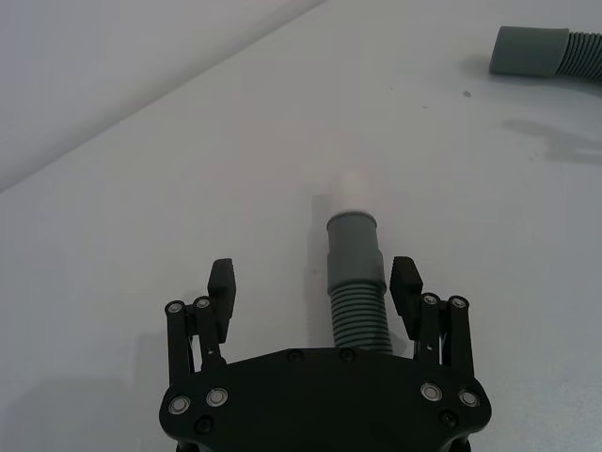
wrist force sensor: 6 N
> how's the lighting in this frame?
It's fairly dim and soft, with faint shadows on the pale surface.
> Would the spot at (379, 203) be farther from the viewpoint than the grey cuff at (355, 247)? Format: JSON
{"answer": true}
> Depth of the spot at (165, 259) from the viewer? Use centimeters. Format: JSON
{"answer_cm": 20.0}
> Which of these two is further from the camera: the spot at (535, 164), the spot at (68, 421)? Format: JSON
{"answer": "spot at (535, 164)"}
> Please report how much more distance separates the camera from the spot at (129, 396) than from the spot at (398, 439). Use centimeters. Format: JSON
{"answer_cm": 7.7}
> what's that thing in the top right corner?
It's a grey-green ribbed hose with a smooth cuff on its end.
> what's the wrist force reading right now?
The wrist force sensor reads 6 N.
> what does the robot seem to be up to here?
lining up to grasp a hose end
